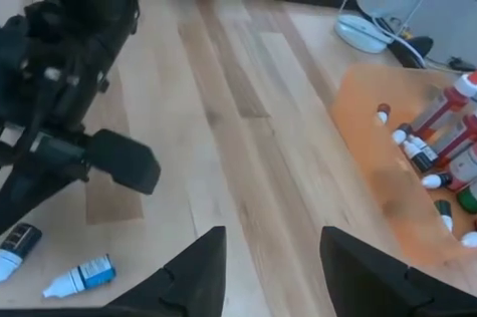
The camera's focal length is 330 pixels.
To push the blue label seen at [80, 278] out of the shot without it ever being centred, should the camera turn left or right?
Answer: right
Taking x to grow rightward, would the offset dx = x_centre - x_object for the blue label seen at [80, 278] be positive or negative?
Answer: positive
